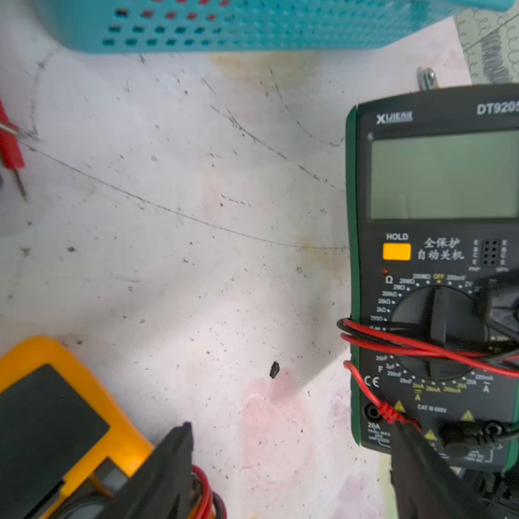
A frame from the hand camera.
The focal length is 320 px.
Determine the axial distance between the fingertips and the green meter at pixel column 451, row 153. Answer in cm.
approx. 8.4 centimetres
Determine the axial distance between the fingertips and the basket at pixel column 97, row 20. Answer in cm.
approx. 10.4 centimetres
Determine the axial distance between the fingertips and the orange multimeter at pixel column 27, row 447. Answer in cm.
approx. 0.9 centimetres
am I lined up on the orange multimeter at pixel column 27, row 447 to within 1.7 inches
no
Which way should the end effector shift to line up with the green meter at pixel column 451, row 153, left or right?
right
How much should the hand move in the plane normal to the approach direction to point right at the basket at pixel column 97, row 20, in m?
left 0.085 metres, up 0.114 metres
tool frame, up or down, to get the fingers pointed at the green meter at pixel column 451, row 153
up
